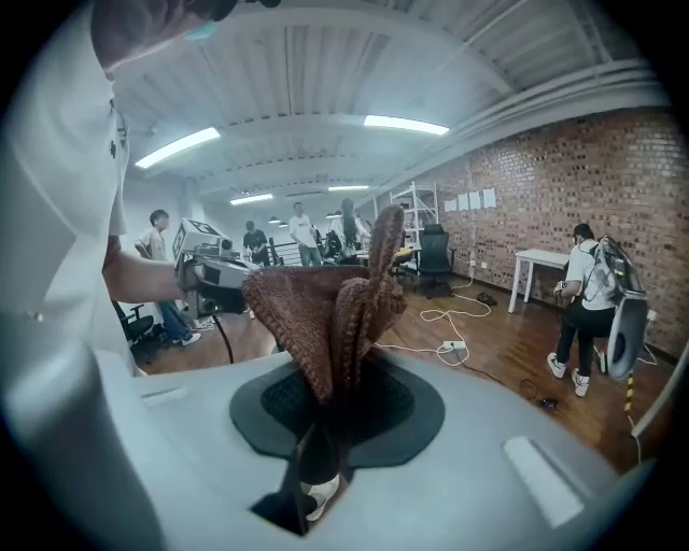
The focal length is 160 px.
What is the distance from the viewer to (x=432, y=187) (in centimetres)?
264.5

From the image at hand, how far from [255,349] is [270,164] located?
3.360 metres

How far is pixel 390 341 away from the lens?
1347 mm

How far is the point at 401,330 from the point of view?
1.471 meters

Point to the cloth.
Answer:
(334, 313)

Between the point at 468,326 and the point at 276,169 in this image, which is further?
the point at 276,169

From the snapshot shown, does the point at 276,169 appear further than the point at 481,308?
Yes

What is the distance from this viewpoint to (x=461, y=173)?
1.981m

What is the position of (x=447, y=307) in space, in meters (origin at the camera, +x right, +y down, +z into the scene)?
(1.217, 0.403, 1.705)

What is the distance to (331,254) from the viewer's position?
189.5 centimetres

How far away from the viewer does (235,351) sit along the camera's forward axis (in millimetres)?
1343

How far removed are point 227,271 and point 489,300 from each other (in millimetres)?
2330

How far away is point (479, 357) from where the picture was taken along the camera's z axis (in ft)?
3.002

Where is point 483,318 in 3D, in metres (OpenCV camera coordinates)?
(1.444, 0.464, 1.338)

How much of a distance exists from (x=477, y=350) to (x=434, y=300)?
968mm

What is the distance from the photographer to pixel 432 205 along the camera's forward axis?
2.731 meters

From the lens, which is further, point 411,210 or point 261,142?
point 411,210

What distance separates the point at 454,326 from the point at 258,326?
215.2 centimetres
